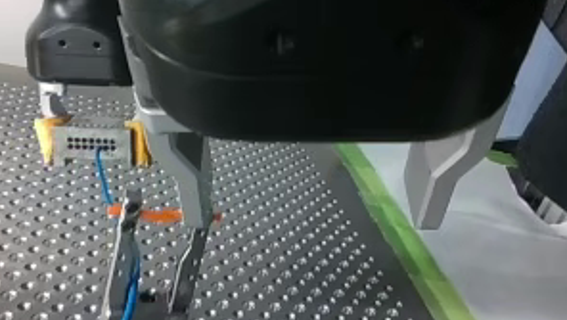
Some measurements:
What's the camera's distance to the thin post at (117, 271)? 7.9 inches
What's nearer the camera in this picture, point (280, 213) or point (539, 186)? point (280, 213)
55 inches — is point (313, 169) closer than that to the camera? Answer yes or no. yes
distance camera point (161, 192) 20.8 inches
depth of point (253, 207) 21.6 inches
